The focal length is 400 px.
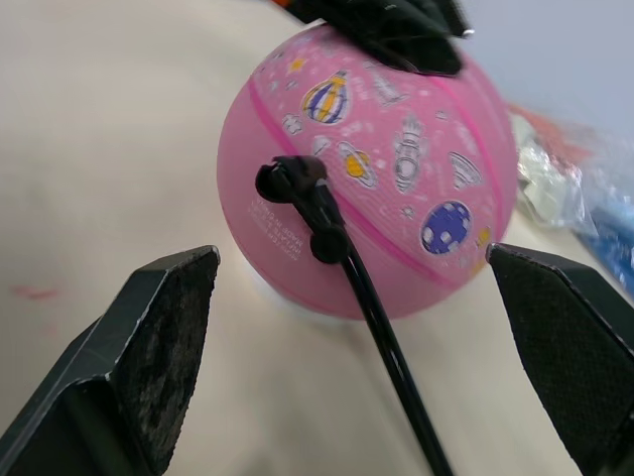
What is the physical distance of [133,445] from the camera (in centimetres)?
6.1

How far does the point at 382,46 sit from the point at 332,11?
29 millimetres

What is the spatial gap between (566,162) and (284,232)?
19.68 inches

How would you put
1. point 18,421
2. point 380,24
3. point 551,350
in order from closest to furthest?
point 18,421 → point 551,350 → point 380,24

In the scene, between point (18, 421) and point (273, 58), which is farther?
point (273, 58)

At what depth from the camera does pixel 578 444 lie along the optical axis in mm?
69

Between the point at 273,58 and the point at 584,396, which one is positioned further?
the point at 273,58

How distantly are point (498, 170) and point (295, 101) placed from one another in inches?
3.98

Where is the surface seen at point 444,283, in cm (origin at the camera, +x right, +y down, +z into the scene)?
(6.4, 2.3, 19.7)

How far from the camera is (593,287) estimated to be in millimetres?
69

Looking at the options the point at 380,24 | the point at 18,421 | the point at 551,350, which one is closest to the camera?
the point at 18,421

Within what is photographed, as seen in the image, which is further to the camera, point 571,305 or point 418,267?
point 418,267

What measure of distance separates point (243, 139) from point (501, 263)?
0.135 metres

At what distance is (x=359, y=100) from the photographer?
0.170 m

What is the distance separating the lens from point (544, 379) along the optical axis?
7.8 centimetres

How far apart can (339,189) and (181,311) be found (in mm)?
105

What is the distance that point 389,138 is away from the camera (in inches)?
6.64

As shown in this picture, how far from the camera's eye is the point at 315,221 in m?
0.145

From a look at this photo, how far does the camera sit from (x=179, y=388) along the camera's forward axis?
0.247 ft

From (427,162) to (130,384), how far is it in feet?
0.482

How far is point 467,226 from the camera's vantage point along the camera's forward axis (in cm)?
18.4

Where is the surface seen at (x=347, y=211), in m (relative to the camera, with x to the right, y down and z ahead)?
(0.013, -0.012, 0.172)

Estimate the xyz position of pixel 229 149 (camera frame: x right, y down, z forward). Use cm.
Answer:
(-4.4, -4.4, 19.7)
